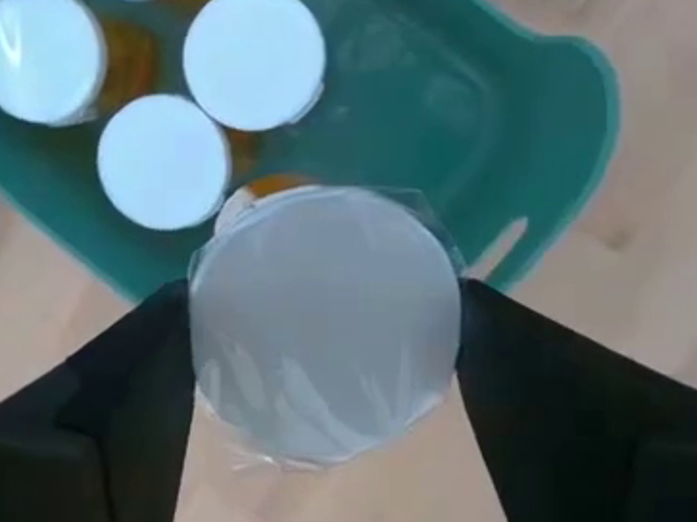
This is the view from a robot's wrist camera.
- Which side border of the image, right or left, has less space between it and the matt white cap at (162, 150)?
- Left.
- Would the teal bin at (465, 112) be on the left or right hand side of a person facing the camera head-on?
- Left.
